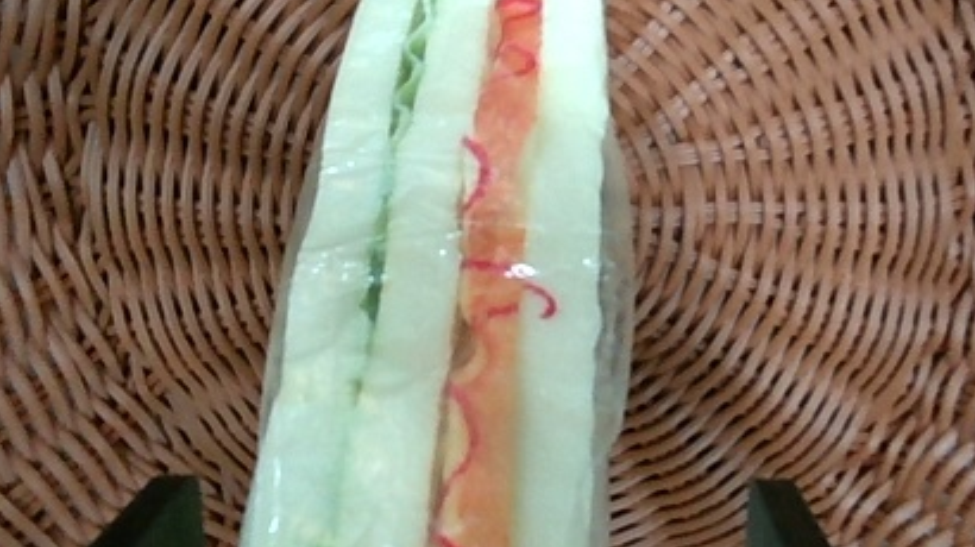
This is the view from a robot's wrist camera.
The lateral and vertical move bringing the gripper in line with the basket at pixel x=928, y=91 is 9.9 centimeters right and 6.8 centimeters up.
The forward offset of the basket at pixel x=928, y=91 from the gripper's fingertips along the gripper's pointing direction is 5.9 centimeters.
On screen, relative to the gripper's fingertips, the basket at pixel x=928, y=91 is higher.
